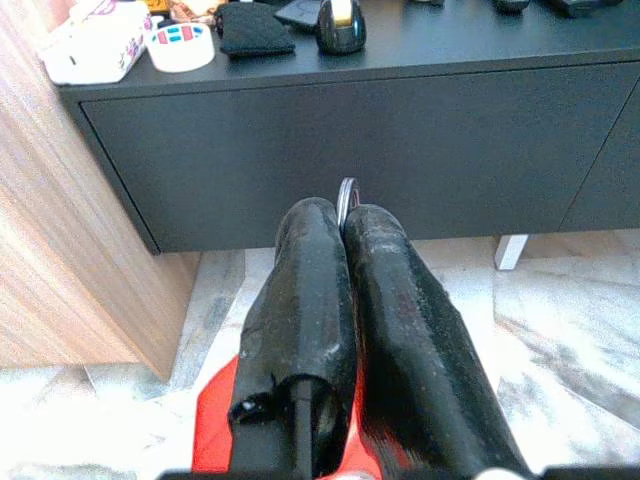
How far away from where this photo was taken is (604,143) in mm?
620

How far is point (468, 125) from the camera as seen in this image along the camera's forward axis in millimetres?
591

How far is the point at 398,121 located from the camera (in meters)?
0.585

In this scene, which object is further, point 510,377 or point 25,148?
point 510,377

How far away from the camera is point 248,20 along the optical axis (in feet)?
1.908

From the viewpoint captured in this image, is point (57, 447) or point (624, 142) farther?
point (57, 447)

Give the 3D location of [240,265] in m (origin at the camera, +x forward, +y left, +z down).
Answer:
(1.055, 0.208, 0.077)

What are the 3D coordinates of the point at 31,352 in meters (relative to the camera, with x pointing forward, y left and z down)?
(0.746, 0.537, 0.216)

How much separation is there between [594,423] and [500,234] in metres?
0.378

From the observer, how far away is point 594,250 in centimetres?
100.2

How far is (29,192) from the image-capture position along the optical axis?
19.69 inches

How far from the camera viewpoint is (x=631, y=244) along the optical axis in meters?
1.007

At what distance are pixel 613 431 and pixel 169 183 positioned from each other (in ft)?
2.913

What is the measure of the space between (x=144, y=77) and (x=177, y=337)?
0.564 m

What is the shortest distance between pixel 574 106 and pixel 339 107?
337 mm

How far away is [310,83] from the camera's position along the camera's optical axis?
0.543 m

